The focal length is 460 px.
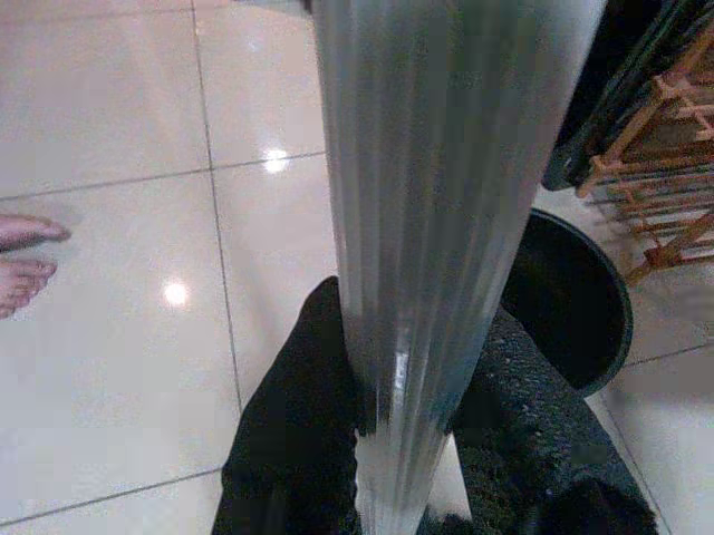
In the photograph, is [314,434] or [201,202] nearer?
[314,434]

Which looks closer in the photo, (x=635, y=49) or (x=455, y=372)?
(x=455, y=372)

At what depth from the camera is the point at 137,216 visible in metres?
0.854

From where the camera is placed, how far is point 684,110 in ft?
2.262

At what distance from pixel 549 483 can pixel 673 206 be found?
1.074 m

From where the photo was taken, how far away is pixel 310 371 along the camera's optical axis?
6.7 cm

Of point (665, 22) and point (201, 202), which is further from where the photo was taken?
point (201, 202)

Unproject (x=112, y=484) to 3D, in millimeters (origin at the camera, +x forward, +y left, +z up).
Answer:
(644, 355, -309)

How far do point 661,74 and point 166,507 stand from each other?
0.985 meters

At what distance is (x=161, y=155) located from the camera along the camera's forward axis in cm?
92.3

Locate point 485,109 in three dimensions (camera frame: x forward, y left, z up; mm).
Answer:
(48, -13, 17)

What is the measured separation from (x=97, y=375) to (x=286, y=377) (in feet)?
2.559

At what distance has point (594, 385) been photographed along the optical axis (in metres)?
0.490

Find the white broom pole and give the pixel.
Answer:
[434,224]

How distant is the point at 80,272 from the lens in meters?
0.796

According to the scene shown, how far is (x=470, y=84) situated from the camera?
0.047 meters

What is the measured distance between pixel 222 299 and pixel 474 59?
0.786 m

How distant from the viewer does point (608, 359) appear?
51.3 cm
